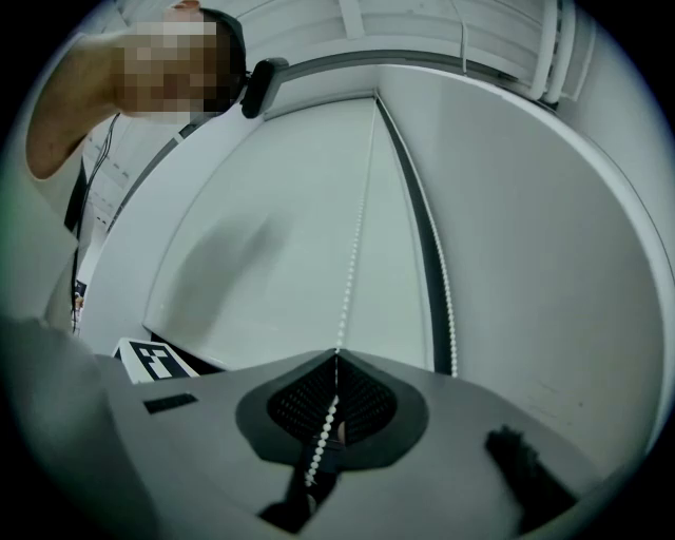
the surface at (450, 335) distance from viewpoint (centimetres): 18.8
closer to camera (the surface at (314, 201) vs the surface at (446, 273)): surface at (446, 273)
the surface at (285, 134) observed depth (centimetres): 55.9
